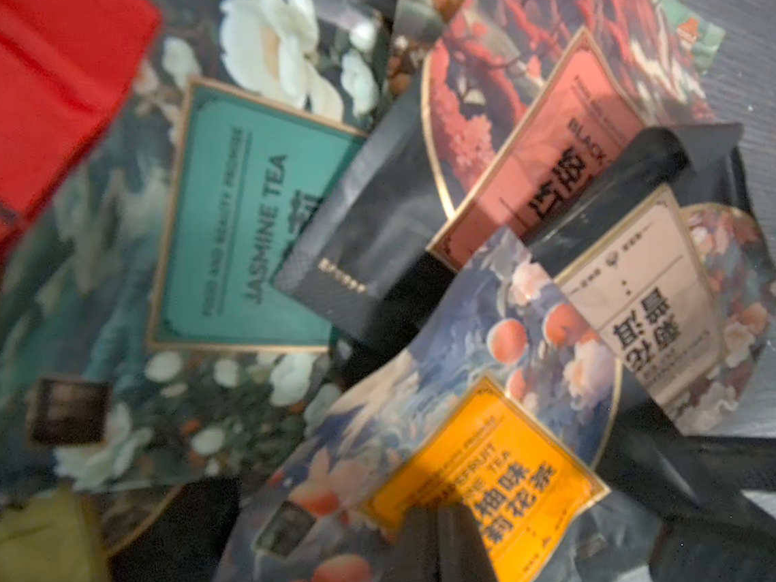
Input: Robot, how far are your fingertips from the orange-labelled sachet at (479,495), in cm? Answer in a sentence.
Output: The distance separating the orange-labelled sachet at (479,495) from the fingertips is 2.2cm.
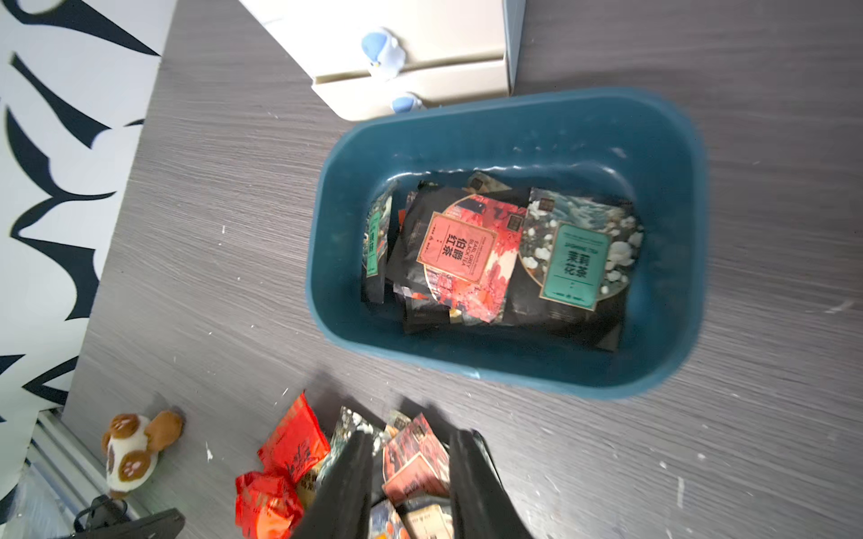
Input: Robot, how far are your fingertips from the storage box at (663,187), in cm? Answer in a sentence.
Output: The distance separating the storage box at (663,187) from the fingertips is 20.3cm.
